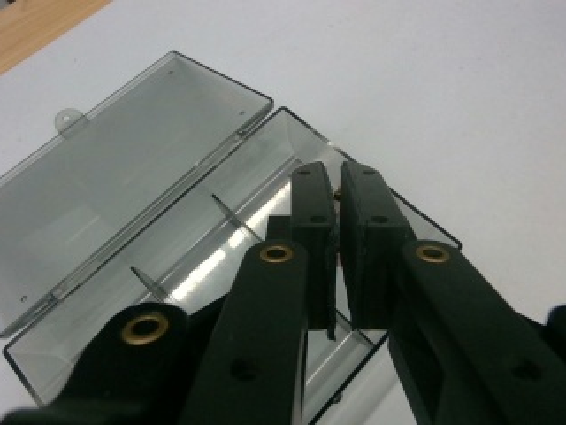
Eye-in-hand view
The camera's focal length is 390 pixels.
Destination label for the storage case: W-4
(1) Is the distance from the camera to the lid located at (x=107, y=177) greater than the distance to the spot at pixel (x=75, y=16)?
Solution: no
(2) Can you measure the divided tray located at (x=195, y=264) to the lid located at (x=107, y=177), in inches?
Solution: 3.6 in
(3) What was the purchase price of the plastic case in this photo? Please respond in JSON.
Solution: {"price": null, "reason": "The purchase price cannot be determined from the photo."}
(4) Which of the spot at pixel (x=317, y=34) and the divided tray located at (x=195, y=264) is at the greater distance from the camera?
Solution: the spot at pixel (x=317, y=34)
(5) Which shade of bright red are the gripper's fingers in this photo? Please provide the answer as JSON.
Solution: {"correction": "The gripper's fingers are not red; they are black."}
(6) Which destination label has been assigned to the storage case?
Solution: The storage case has been assigned the label W-4.
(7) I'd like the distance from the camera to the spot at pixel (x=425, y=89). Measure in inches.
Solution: 10.7 in
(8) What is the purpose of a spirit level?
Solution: A spirit level is used to check whether a surface is horizontal or vertical.
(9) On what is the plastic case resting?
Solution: On a white surface.
